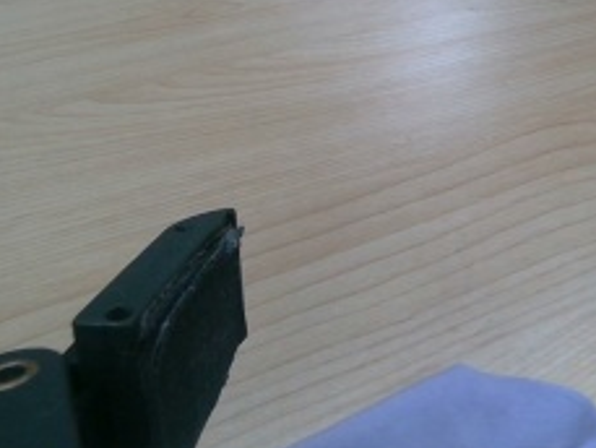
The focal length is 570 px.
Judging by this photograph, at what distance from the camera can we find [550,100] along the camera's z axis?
0.253 m

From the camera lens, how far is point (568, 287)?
193mm

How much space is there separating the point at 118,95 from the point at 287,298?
5.36 inches

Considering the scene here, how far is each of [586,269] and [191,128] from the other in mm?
173

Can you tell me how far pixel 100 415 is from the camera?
72 millimetres

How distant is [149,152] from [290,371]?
11.6cm

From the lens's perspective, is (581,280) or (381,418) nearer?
(381,418)

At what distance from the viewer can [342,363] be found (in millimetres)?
184

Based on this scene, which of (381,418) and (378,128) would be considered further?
(378,128)

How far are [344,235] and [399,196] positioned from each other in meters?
0.029

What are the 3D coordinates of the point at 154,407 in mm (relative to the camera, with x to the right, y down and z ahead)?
(-17, 22, 71)

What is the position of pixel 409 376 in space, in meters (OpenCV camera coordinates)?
(0.036, 0.049, 0.179)

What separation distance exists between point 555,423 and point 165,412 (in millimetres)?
132

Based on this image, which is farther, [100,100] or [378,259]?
[100,100]

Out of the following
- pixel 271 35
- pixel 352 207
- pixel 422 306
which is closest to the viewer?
pixel 422 306

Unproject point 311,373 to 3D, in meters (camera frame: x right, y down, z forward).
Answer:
(0.005, 0.048, 0.183)

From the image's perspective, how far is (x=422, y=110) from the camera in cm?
25.4

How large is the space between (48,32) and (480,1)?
230 millimetres

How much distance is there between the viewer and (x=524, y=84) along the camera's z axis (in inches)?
10.28

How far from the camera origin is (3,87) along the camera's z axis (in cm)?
28.0

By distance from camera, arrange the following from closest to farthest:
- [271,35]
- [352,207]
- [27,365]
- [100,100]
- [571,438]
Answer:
[27,365] → [571,438] → [352,207] → [100,100] → [271,35]

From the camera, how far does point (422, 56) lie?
278 mm

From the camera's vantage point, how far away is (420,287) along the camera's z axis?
199 mm
